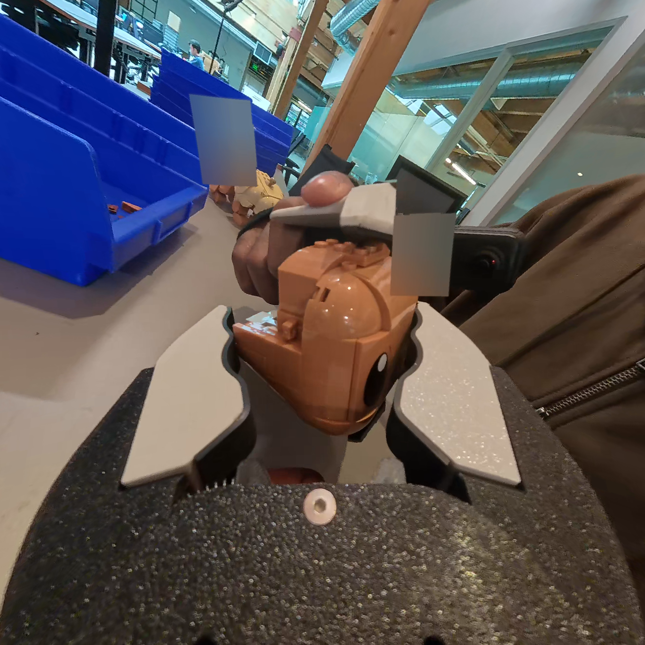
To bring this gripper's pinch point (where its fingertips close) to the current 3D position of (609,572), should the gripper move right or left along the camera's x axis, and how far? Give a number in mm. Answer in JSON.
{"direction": "right", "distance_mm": 49}

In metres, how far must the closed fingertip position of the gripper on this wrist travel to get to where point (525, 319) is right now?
0.219

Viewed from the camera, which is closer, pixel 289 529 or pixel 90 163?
pixel 289 529

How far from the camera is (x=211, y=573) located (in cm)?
4.2

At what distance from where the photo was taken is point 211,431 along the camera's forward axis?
6.7 cm

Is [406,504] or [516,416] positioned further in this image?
[516,416]

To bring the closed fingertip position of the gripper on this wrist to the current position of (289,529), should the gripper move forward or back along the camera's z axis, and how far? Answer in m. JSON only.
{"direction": "back", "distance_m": 0.097}

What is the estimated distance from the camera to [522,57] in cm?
228.2

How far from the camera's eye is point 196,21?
180.08 inches

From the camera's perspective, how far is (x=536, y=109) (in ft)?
10.140

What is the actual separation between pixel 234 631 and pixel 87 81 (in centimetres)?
43.4

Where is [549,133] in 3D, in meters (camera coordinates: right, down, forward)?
(1.481, -1.234, 1.767)

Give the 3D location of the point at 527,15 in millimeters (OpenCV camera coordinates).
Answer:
(1666, -2491, 2194)

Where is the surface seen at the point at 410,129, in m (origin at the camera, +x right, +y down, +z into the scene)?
(1.211, -2.671, 3.746)

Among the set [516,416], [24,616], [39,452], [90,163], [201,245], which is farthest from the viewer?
[201,245]

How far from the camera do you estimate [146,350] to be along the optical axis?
184 millimetres

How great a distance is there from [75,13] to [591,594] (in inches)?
178.76

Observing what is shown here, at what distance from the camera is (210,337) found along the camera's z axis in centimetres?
10.0

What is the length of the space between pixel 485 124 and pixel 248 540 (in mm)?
4961

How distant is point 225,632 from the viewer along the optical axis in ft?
0.122

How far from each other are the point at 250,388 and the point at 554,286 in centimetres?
28.3

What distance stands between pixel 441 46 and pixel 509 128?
1.344m

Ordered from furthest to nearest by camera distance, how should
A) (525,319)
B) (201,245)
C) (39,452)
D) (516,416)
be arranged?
(201,245) > (525,319) > (39,452) > (516,416)

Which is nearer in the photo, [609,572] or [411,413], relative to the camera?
[609,572]

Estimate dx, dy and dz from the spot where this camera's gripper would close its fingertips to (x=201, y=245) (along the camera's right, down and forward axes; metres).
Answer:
(-0.146, -0.085, 0.185)

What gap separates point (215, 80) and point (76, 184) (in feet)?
2.297

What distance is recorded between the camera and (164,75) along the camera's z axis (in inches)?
25.96
